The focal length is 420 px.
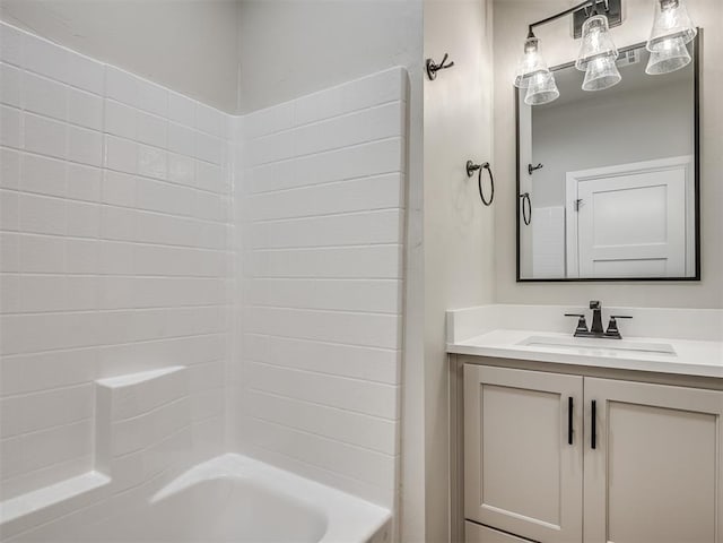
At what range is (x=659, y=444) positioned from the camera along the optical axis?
119 cm

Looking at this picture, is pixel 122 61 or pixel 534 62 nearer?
pixel 122 61

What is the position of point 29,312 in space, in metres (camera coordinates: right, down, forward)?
(-0.92, 0.11, 1.17)

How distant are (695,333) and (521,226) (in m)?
0.76

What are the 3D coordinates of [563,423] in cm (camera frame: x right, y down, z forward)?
(63, 48, 133)

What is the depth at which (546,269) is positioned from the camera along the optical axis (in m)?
1.86

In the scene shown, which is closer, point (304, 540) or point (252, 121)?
point (304, 540)

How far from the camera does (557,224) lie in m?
1.84

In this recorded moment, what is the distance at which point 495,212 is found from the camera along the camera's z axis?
199 cm

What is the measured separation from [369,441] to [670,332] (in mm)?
1207

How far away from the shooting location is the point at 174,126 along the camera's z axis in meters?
1.51

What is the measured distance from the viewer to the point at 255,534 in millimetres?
1467

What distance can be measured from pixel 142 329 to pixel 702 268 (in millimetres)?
2015

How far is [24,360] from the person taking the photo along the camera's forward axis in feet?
3.82

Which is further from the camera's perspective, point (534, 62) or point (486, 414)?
point (534, 62)

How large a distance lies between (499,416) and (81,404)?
1.33 metres

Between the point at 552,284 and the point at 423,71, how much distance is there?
1.07 meters

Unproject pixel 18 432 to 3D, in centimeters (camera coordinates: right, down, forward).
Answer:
(-93, 44, 115)

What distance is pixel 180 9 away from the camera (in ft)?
5.07

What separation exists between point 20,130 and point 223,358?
984 mm

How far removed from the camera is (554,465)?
1.34 metres
